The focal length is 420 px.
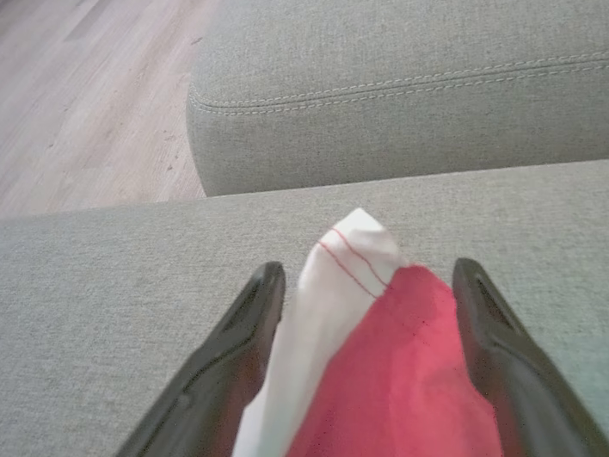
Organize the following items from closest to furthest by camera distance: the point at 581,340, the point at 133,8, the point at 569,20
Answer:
the point at 581,340 → the point at 569,20 → the point at 133,8

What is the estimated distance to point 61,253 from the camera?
9.21 inches

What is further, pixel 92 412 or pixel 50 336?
pixel 50 336

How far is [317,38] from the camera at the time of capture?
318 millimetres

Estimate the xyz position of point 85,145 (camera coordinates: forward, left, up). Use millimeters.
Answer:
(1054, 500, 192)

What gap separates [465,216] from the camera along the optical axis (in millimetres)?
169

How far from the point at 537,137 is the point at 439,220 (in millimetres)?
136

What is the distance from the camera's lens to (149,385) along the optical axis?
15.8 cm

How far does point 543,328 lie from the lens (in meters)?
0.124

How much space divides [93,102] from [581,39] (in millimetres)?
1180

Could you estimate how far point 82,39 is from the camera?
144.7cm

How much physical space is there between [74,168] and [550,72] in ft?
3.314

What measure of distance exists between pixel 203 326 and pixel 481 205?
0.122 meters

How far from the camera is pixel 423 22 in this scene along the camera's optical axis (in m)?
0.285

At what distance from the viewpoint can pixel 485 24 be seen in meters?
0.266

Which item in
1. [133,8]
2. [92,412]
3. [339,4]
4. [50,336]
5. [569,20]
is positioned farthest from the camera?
[133,8]

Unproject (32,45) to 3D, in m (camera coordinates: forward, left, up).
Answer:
(1.562, 0.917, 0.622)

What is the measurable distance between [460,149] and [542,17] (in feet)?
0.315

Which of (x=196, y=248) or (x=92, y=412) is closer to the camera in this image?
(x=92, y=412)

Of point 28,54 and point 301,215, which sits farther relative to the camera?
point 28,54

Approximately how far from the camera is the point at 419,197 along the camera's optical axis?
184mm

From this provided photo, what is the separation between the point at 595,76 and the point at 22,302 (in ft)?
1.095

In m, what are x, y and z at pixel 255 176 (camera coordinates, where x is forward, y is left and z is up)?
(0.341, 0.038, 0.040)
